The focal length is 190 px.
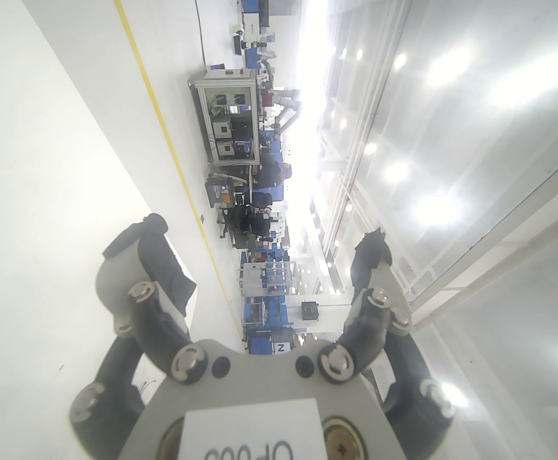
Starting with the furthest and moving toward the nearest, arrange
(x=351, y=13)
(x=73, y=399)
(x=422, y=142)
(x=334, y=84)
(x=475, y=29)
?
(x=334, y=84)
(x=351, y=13)
(x=422, y=142)
(x=475, y=29)
(x=73, y=399)

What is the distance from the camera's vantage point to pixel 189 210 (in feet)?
8.139

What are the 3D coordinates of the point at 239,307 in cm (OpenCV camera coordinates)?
(-83.8, 225.6, 554.6)

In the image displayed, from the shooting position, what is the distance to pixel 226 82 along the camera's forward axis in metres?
2.696

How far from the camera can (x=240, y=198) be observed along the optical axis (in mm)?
3982

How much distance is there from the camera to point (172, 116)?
2098mm

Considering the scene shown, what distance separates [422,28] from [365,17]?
1.689 meters

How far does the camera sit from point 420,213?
413.8 centimetres

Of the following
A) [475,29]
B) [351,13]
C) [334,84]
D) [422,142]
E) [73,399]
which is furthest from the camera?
[334,84]

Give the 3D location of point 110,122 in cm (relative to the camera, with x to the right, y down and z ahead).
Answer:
(-104.4, -70.0, 128.3)

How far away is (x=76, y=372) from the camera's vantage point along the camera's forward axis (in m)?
0.336

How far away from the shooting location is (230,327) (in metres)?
4.484

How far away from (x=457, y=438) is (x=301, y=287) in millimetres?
4547

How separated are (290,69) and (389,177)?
4233 millimetres

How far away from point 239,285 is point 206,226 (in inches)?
124.48

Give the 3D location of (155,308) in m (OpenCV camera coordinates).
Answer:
(-0.042, 0.030, 0.072)

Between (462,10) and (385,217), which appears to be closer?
(462,10)

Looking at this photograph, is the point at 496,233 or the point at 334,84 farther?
the point at 334,84

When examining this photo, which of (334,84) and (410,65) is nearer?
(410,65)

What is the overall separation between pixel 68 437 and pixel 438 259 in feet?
17.870

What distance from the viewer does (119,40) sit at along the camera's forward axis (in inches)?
54.57

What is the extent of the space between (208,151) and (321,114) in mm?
4764

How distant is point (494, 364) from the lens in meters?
3.350
